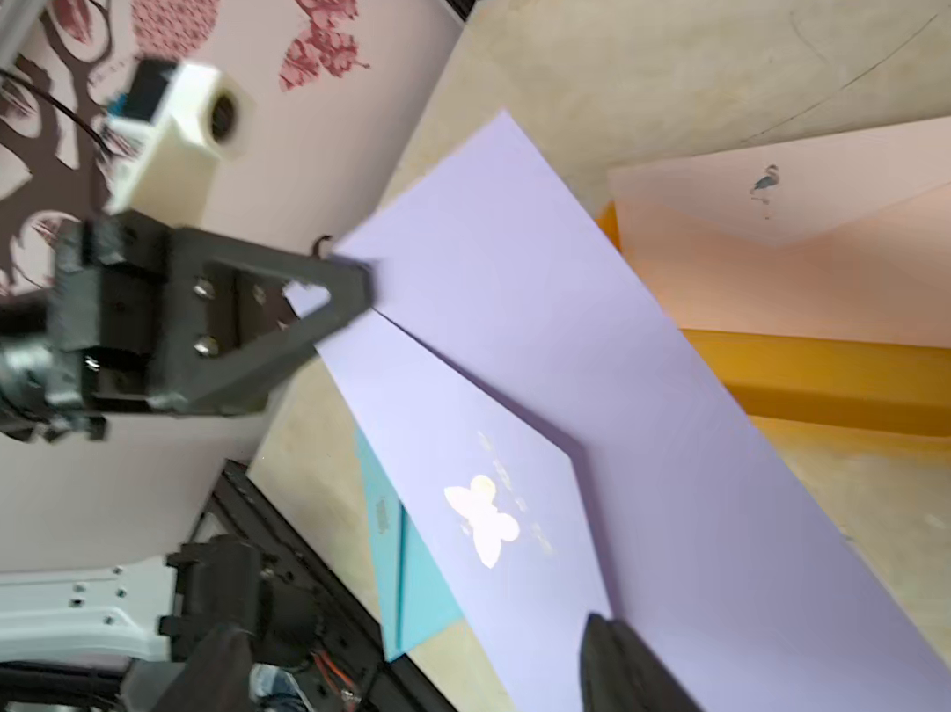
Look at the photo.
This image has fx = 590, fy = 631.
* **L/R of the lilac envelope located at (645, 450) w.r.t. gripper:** Right
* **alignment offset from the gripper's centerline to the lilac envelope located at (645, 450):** Right: 7 centimeters, down: 3 centimeters
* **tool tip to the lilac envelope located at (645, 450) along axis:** 9 centimeters
